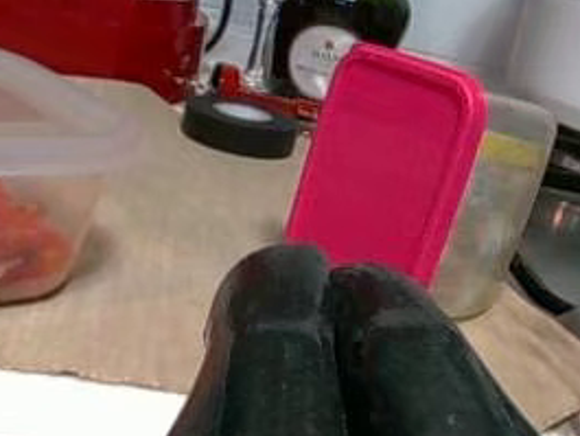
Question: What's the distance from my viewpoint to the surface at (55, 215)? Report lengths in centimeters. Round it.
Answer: Maybe 26 centimeters.

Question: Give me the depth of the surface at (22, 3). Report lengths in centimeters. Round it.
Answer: I'd say 53 centimeters.

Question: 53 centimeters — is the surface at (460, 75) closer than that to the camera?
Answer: yes

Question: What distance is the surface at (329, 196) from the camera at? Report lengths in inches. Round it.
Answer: 13 inches, roughly.

